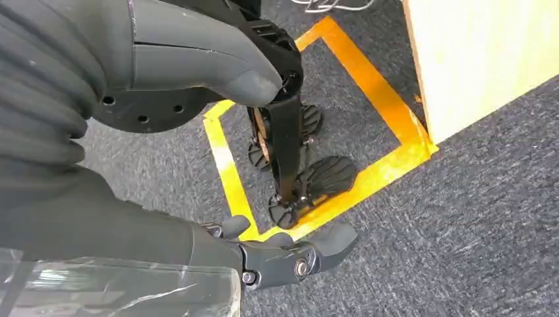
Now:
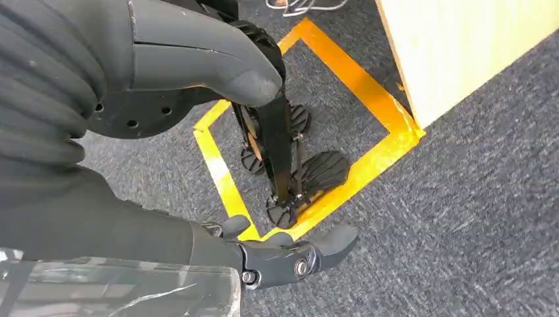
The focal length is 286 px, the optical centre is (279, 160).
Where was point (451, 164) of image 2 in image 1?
[461, 183]
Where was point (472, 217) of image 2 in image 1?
[476, 241]
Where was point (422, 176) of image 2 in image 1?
[429, 193]
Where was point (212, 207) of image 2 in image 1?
[214, 198]
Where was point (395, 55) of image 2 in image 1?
[417, 66]
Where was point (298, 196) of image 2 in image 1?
[302, 198]
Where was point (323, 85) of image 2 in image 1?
[338, 87]
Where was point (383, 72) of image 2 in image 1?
[401, 81]
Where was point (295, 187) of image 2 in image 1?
[300, 188]
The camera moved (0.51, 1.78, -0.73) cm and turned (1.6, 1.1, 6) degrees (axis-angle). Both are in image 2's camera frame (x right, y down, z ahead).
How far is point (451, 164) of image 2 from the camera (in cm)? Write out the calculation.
Match in image 1: (461, 183)
Lens distortion: small
Without the rotation = (461, 183) rotated by (-1.6, -1.1, -6) degrees = (455, 172)
Parallax in y = 172 - 164 = 8 px, too small to triangulate
Estimated depth: about 57.1 cm
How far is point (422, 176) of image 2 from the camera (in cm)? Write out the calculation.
Match in image 1: (429, 193)
Lens distortion: small
Without the rotation = (429, 193) rotated by (-1.6, -1.1, -6) degrees = (426, 185)
Parallax in y = 185 - 176 = 9 px, too small to triangulate
Estimated depth: about 59.0 cm
